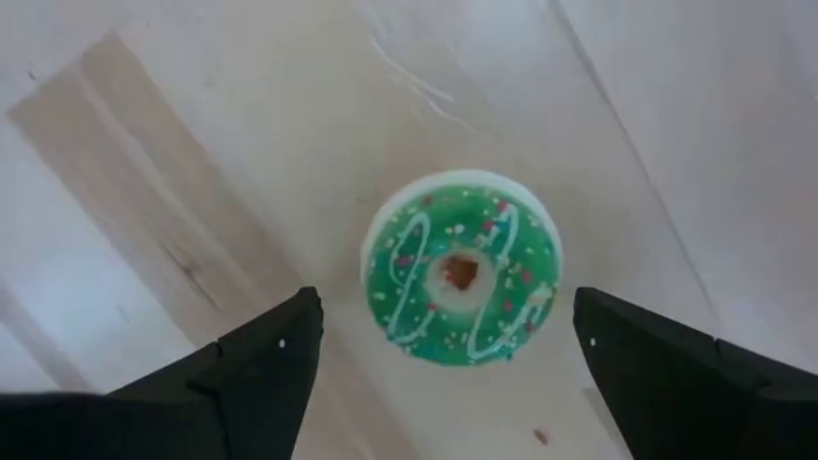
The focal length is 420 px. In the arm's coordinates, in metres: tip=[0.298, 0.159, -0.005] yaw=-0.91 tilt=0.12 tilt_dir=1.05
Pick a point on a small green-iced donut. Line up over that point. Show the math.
Small green-iced donut: pixel (462, 251)
Spot straight below the gripper: (450, 303)
Gap right in the image ~ 0.001 m
Gap up in the image ~ 0.017 m
Image right, in the arm's axes = (cos(yaw), sin(yaw)) = (cos(-0.91), sin(-0.91)) = (0.614, -0.790)
Image up, in the arm's axes = (-sin(yaw), cos(yaw)) = (0.790, 0.614)
Move = gap right * image right + gap up * image up = 0.001 * (0.614, -0.790) + 0.017 * (0.790, 0.614) = (0.014, 0.010) m
Target = tip + move = (0.298, 0.159) + (0.014, 0.010) = (0.312, 0.169) m
Distance to move = sqrt(0.014**2 + 0.010**2) = 0.017 m
Already lined up (within 0.02 m)? 0.017 < 0.02, so yes
